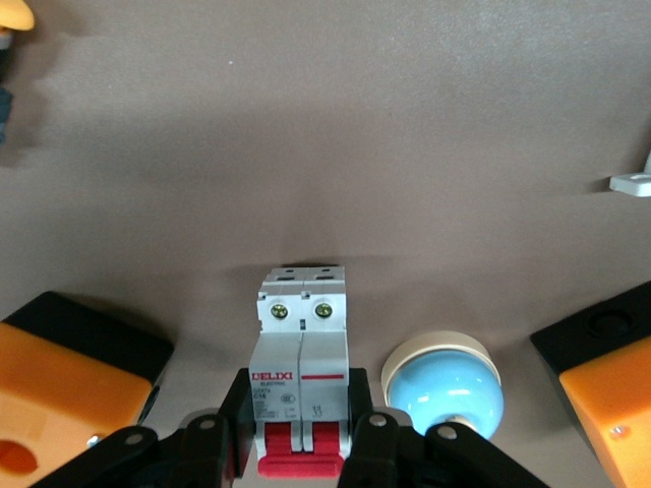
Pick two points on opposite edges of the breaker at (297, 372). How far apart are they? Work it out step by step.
Real span ≈ 3.6 cm
Endpoints: (249, 373), (348, 371)
Span in the image = sqrt((348 - 249)^2 + (373 - 371)^2) = 99 px
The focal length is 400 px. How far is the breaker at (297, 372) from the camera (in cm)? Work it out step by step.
Distance = focal length * real span / span in the image = 400 * 3.6 / 99 = 14.5 cm
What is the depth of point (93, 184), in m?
0.190
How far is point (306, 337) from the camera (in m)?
0.156
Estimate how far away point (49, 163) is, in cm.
18.7
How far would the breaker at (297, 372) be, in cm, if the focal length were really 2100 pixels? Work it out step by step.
Distance = focal length * real span / span in the image = 2100 * 3.6 / 99 = 76.4 cm
